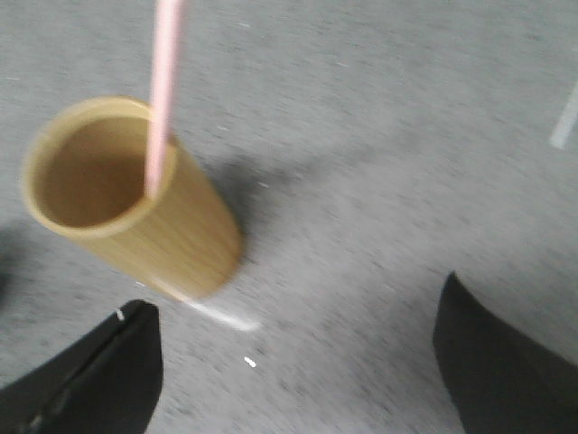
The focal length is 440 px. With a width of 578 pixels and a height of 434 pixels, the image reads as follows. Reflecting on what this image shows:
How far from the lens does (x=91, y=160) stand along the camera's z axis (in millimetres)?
264

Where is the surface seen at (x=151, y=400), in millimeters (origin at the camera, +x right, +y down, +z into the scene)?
(-33, 47, 109)

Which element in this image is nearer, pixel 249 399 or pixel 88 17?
pixel 249 399

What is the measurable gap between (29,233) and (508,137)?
39.7cm

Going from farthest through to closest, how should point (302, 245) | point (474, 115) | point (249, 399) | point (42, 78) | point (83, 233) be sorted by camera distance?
1. point (42, 78)
2. point (474, 115)
3. point (302, 245)
4. point (249, 399)
5. point (83, 233)

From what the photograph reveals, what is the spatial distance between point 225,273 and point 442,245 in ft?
0.508

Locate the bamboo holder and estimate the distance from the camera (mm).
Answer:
[126, 194], 297 mm

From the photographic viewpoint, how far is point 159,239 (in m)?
0.234

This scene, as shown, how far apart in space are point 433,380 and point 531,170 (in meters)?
0.167

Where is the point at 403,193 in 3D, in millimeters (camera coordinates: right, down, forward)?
(89, -10, 337)

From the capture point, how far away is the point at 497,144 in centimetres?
34.0

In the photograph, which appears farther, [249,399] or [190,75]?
[190,75]

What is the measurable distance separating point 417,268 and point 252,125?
0.184 m

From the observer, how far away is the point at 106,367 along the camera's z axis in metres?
0.087

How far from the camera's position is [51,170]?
0.792 feet

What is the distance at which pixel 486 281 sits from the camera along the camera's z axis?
29.8 centimetres

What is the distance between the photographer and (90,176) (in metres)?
0.266

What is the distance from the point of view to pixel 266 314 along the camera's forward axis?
31.4 cm
